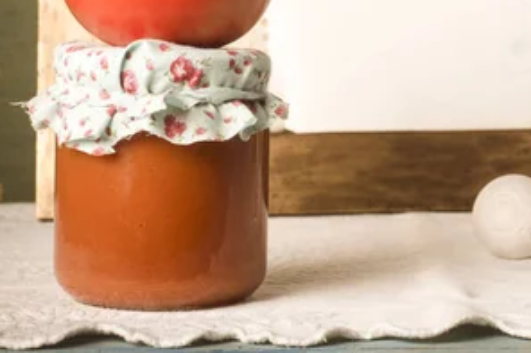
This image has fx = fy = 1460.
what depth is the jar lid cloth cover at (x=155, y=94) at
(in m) 0.580 meters.
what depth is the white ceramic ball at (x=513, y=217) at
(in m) 0.672 meters.
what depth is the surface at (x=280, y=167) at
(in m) 0.811 meters.
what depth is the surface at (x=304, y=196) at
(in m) 0.811 meters.
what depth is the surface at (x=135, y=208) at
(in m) 0.582 meters.
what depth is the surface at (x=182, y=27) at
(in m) 0.595 meters.
